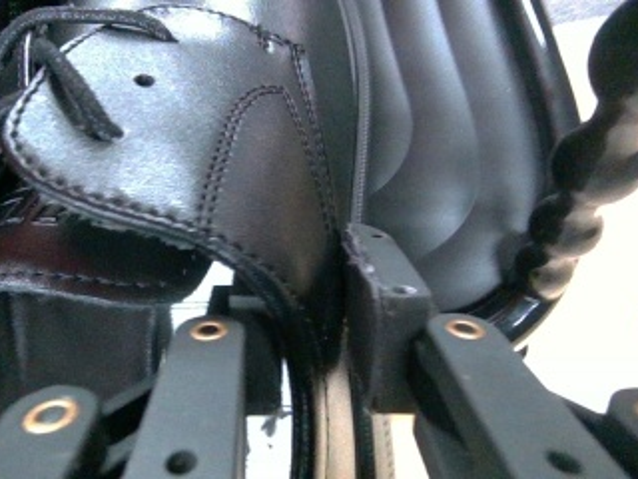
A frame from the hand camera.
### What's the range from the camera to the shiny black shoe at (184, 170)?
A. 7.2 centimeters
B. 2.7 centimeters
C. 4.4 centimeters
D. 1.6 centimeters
A

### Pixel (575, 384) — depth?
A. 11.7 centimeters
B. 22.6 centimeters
B

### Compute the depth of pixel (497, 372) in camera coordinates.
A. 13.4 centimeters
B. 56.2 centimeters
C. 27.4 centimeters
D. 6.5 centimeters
D

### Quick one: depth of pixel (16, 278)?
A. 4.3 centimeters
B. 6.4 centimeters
B

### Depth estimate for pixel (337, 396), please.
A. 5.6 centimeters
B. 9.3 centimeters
B

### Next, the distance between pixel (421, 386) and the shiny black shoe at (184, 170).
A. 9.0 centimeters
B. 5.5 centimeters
B

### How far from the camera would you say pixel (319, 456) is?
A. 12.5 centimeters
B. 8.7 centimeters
B

